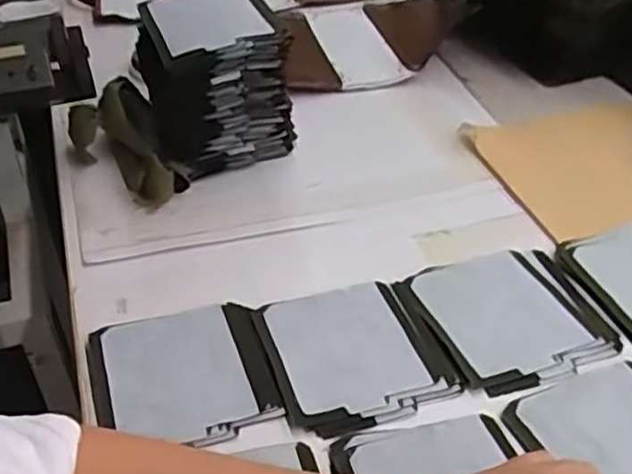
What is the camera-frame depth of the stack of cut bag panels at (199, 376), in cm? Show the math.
Edges: (91, 376), (273, 376)
Real span across the line of sight ≈ 14.8 cm
Apparent span = 273 − 91 = 182 px
Focal length ≈ 700 px
Depth = focal length × real span / apparent span = 700 × 14.8 / 182 = 56.9 cm
